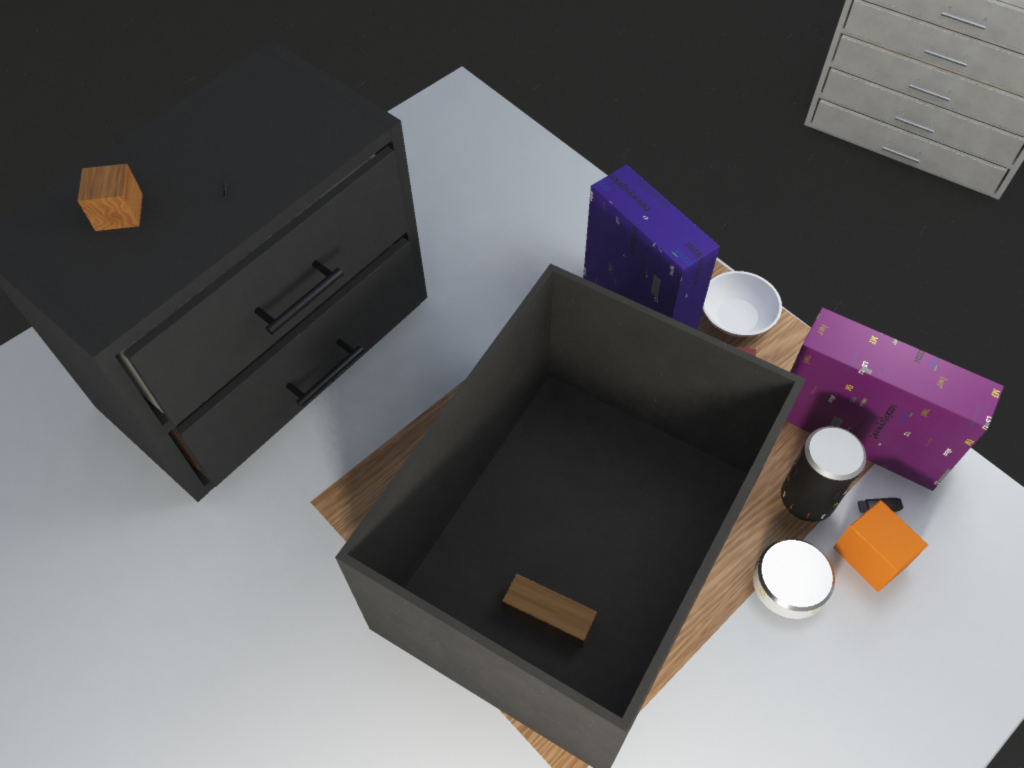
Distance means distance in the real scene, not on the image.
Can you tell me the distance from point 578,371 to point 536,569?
0.253 m

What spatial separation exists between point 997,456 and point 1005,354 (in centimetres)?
29.7

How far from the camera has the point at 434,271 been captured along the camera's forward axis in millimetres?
1305

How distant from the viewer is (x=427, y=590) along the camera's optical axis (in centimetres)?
105.7

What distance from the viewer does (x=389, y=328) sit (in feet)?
4.014

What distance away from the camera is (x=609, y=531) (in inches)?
43.00

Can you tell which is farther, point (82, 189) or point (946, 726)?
point (946, 726)

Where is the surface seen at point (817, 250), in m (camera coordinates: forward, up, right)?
(2.460, 0.355, 0.812)

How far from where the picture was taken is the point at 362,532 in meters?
0.863

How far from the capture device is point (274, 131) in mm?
1004

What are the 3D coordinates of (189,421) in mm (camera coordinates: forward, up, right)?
(1010, -41, -352)

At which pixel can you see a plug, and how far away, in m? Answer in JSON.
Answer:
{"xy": [889, 501], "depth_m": 1.100}

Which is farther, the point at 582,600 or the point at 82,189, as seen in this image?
the point at 582,600

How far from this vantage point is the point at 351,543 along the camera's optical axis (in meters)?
0.857

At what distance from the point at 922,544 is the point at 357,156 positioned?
0.742m

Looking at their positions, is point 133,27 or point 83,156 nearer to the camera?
point 83,156

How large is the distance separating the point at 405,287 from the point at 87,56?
7.478 feet

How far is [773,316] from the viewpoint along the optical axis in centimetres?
122.9
